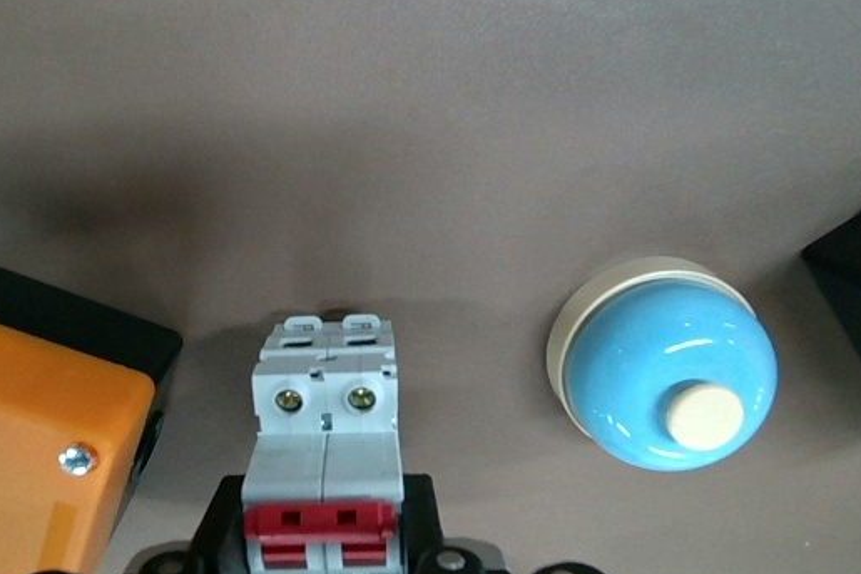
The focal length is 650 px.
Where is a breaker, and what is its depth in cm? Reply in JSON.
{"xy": [326, 481], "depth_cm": 14.6}
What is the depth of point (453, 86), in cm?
18.6
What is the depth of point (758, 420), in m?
0.181
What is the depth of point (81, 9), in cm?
18.0
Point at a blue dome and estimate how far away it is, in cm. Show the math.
Location: (662, 367)
Endpoints: (583, 284), (743, 445)
Size in the image = √((743 - 583)² + (445 - 284)²) = 227 px
Real size ≈ 6.3 cm
Distance from the camera = focal length × real size / size in the image = 650 × 6.3 / 227 = 18.0 cm
